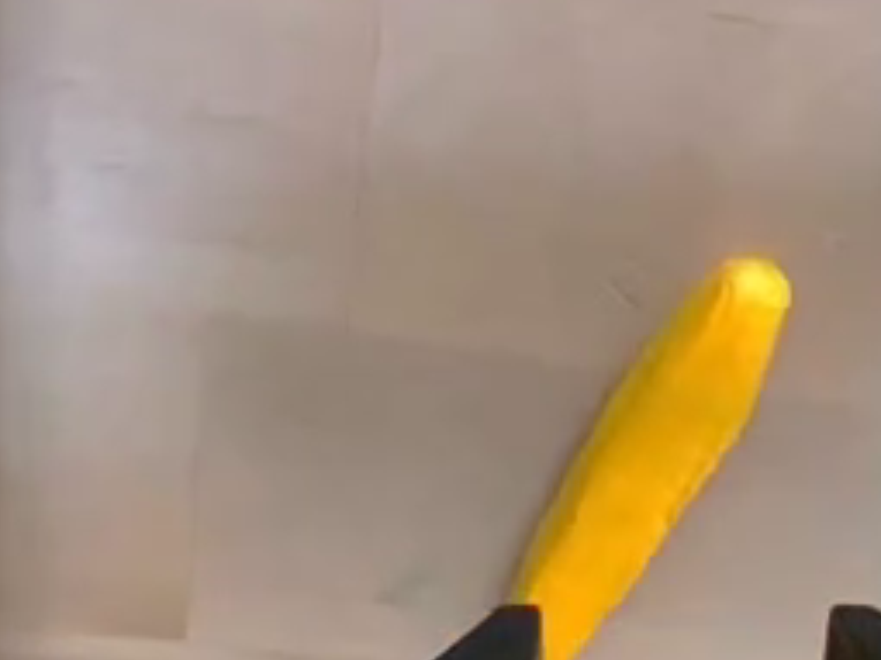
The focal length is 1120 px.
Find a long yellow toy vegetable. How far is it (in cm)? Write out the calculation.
Location: (682, 402)
Edge pixels: (598, 425), (694, 493)
Apparent span = √((694 − 598)² + (493 − 425)²) = 118 px
Actual span ≈ 1.5 cm
Distance = focal length × actual span / apparent span = 1120 × 1.5 / 118 = 14.2 cm
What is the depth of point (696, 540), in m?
0.153
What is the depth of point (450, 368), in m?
0.142
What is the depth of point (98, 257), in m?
0.135
